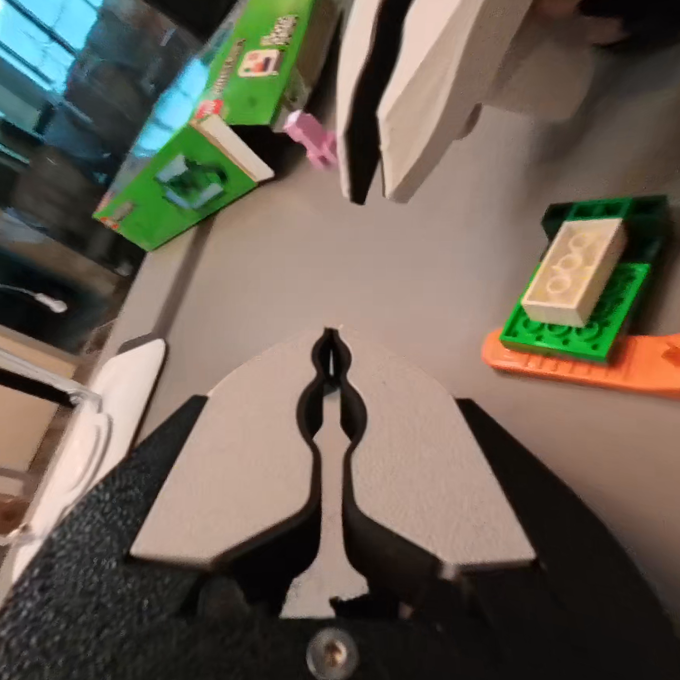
Q1. From this vantage point, how far off is the surface at (166,109), in cm? Reply in plain English.
A1. Along the camera's viewing axis, the surface at (166,109) is 46.8 centimeters out.

Q2. From this vantage point, how far off is the surface at (89,308), in cm? Reply in plain English.
A2. Along the camera's viewing axis, the surface at (89,308) is 370.1 centimeters out.

Q3. From this vantage point, how far off is the surface at (487,374), in cm? Reply in plain English.
A3. Along the camera's viewing axis, the surface at (487,374) is 15.2 centimeters out.

Q4. From this vantage point, how far off is the surface at (223,558), in cm? Reply in plain English.
A4. Along the camera's viewing axis, the surface at (223,558) is 6.1 centimeters out.

Q5. From this vantage point, how far off is the surface at (422,311), in cm? Reply in plain English.
A5. Along the camera's viewing axis, the surface at (422,311) is 18.8 centimeters out.

Q6. From this vantage point, how far off is the surface at (372,434), in cm? Reply in plain English.
A6. Along the camera's viewing axis, the surface at (372,434) is 8.5 centimeters out.

